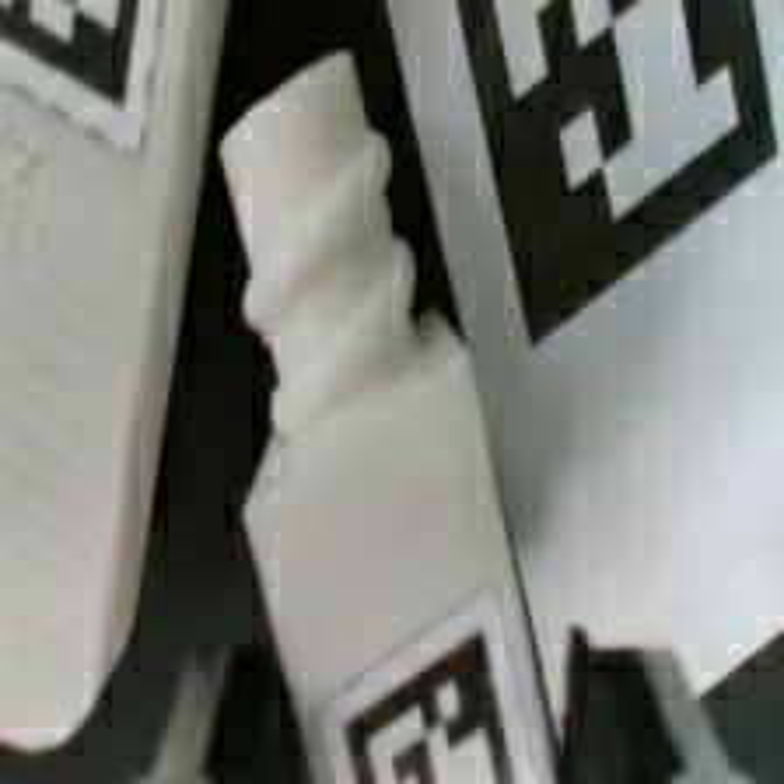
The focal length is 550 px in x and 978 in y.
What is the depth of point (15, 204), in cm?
6.9
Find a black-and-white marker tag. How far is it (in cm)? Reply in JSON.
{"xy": [446, 708], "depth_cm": 7.3}
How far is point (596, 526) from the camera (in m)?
0.101
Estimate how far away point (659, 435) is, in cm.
10.0
